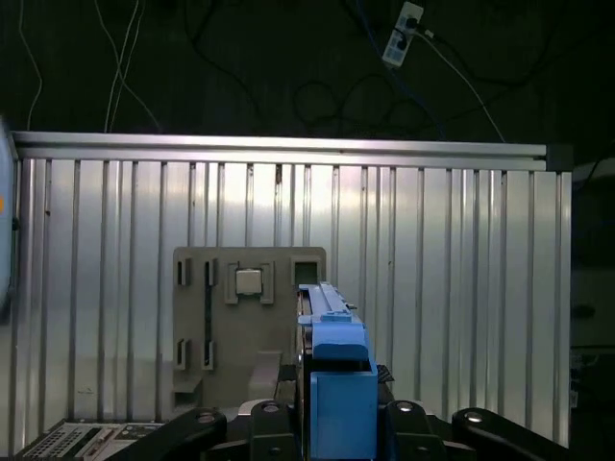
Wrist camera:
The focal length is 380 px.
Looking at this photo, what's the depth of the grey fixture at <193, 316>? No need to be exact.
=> 514mm
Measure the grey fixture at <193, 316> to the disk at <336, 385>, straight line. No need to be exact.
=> 434mm
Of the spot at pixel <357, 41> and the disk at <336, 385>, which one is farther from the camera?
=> the spot at pixel <357, 41>
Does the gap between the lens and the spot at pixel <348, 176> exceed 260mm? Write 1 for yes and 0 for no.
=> 1
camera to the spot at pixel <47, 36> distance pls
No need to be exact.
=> 1366mm
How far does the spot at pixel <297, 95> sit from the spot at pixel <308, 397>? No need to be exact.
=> 1366mm
